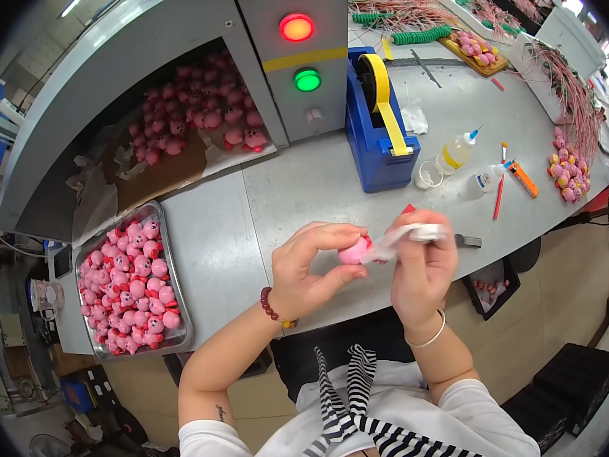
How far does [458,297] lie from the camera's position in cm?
92.8

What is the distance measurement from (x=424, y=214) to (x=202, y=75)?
1.505 feet

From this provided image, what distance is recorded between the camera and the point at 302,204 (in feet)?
1.085

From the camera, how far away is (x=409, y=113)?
33.3 centimetres

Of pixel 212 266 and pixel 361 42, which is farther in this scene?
pixel 361 42

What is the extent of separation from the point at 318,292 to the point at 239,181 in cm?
22.2

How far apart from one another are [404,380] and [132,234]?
22.05 inches

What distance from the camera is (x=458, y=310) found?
0.926 m

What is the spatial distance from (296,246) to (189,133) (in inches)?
12.06

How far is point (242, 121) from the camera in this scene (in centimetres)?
33.2

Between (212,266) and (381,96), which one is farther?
(212,266)

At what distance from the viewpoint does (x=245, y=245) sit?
0.327m

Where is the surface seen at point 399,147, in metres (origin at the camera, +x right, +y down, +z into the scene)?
(0.101, -0.087, 0.224)

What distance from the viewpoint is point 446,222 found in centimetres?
17.3

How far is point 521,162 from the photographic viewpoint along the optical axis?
292mm

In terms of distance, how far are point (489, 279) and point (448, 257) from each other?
1136mm

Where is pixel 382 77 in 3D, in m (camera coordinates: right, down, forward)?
(0.088, -0.175, 0.218)

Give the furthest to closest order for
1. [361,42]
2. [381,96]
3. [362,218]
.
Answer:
1. [361,42]
2. [362,218]
3. [381,96]

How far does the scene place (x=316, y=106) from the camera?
273 mm

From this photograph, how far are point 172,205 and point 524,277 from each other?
1486 millimetres

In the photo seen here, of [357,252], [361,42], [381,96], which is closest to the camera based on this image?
[357,252]

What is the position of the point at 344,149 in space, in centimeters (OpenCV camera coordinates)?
(5.9, -12.0, 33.6)

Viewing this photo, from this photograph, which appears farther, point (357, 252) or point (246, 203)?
point (246, 203)
